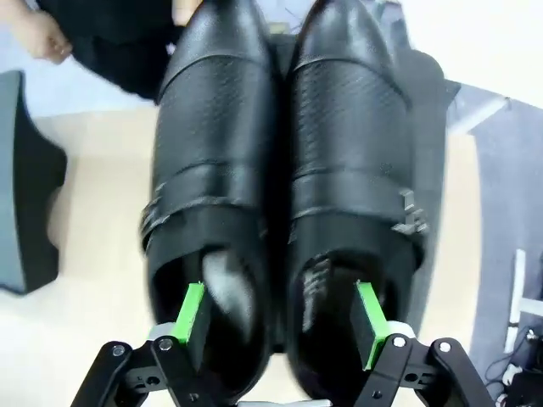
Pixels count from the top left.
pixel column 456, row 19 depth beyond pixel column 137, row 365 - 0.23 m
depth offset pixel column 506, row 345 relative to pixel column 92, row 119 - 0.69 m
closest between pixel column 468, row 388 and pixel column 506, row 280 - Pixel column 468, row 388
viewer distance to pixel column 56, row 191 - 0.32 m
